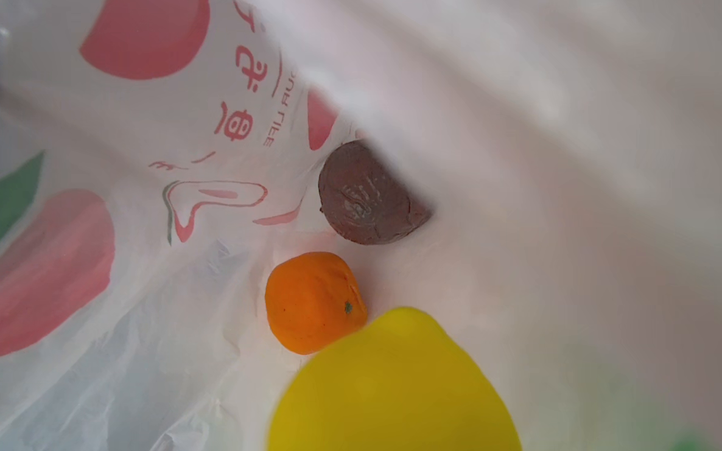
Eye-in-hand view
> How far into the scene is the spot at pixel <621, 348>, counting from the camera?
Approximately 20.6 centimeters.
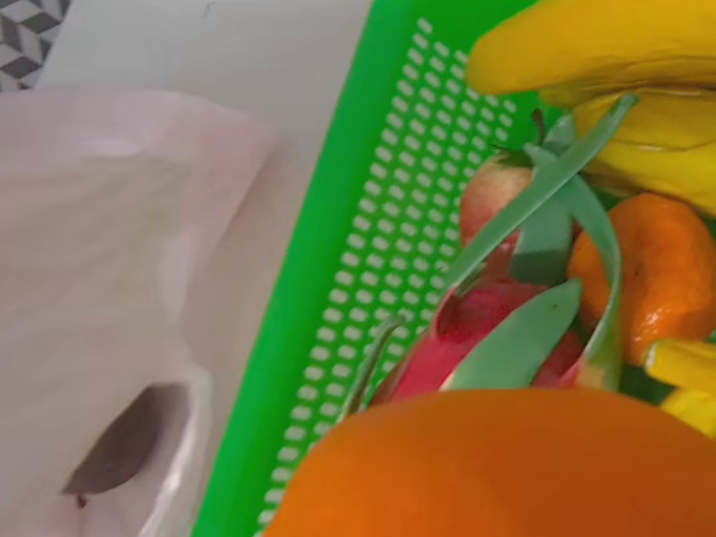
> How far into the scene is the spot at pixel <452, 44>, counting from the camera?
Approximately 31.1 centimeters.
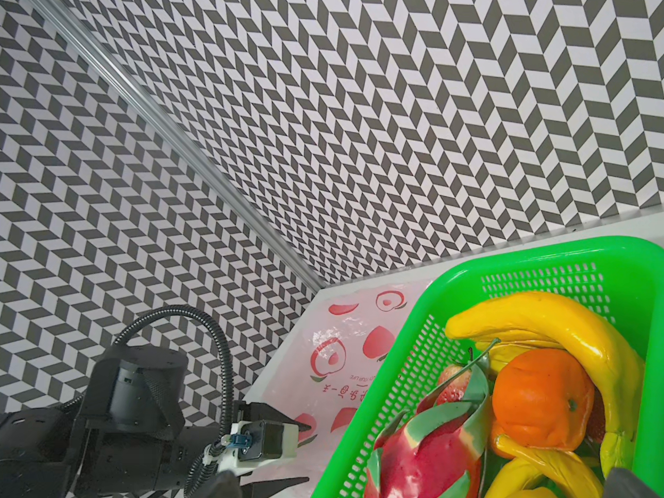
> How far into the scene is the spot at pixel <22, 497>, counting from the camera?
Approximately 32.6 centimeters.
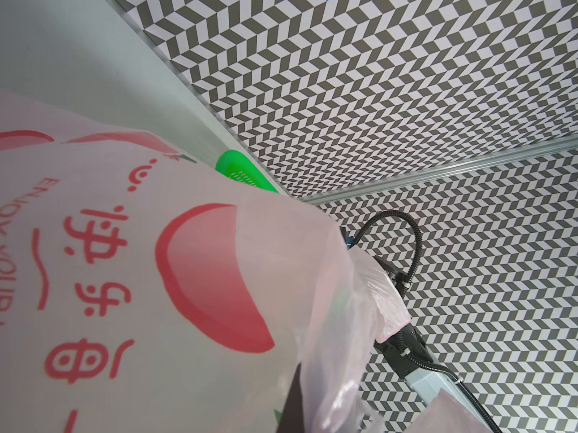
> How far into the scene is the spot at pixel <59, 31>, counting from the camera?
Approximately 30.1 centimeters.
